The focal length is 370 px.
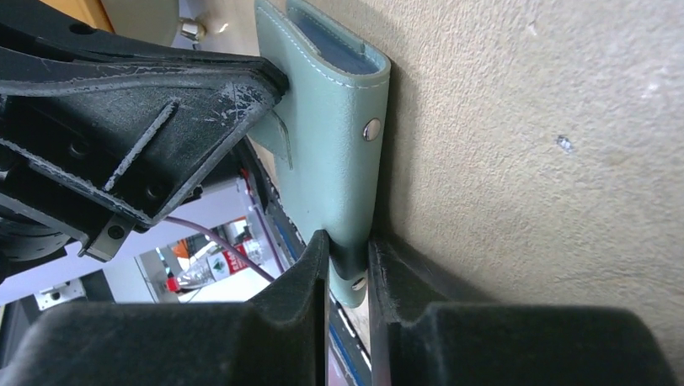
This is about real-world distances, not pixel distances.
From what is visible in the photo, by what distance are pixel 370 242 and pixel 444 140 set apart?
5.1 cm

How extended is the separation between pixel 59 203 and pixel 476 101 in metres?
0.158

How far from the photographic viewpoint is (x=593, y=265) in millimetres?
61

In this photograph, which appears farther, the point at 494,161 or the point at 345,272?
the point at 345,272

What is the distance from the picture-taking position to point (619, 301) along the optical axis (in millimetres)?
58

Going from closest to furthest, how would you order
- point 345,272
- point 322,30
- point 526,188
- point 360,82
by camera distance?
point 526,188 < point 360,82 < point 322,30 < point 345,272

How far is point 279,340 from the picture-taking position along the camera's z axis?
0.134 feet

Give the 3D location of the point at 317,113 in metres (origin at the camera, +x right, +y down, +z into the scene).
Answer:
(-0.007, -0.024, 0.111)

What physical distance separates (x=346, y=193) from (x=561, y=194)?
67 mm

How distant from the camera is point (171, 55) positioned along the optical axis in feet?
0.415

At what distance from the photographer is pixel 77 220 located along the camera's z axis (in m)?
0.148

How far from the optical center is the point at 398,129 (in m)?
0.106

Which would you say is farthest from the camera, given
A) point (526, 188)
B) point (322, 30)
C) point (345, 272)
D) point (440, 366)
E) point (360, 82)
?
point (345, 272)

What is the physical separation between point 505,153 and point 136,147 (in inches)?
4.90

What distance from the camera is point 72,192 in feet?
0.492

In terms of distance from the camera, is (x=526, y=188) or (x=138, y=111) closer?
(x=526, y=188)

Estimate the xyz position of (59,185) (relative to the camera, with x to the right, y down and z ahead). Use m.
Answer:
(-0.112, -0.003, 0.148)

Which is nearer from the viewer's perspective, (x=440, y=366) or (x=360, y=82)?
(x=440, y=366)

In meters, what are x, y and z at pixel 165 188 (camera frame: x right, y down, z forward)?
(-0.073, -0.002, 0.153)

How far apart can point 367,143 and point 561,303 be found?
0.062 meters

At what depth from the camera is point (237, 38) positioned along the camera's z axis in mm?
283

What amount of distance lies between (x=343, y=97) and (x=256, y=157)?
349mm

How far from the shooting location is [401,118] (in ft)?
0.335
